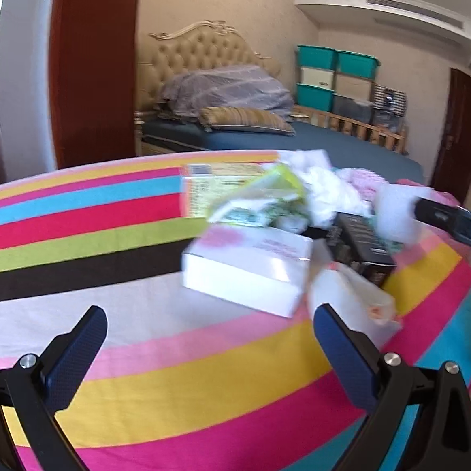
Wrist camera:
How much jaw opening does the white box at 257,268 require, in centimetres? 6.6 cm
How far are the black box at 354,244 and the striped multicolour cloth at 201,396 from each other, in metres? 0.177 m
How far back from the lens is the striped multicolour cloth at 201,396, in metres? 0.131 m
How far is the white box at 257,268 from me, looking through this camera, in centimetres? 17.8 cm
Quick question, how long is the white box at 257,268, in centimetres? 9.3 cm
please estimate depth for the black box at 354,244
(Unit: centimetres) 20.1 cm
